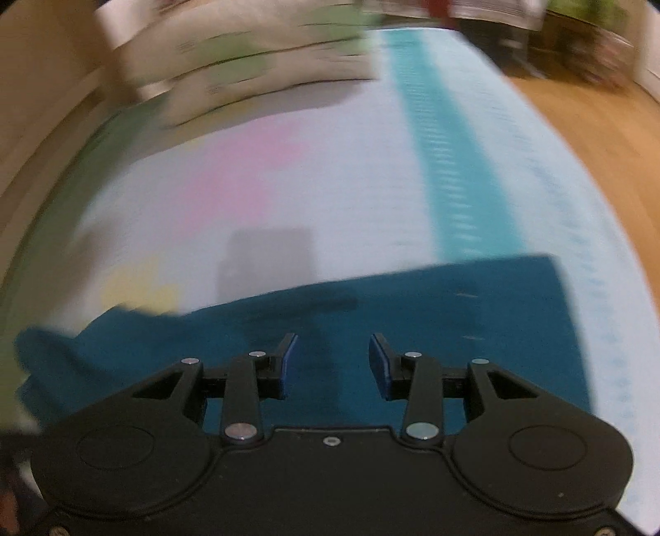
Tell me the distance from the camera to point column 315, row 130. Give it in inches.
Answer: 20.1 inches
Estimate how far from the lens point column 384, row 109 is. Give it in inches.
Answer: 20.1 inches
What's the camera's distance to point column 132, row 174? Give it in inches.
Answer: 24.1 inches
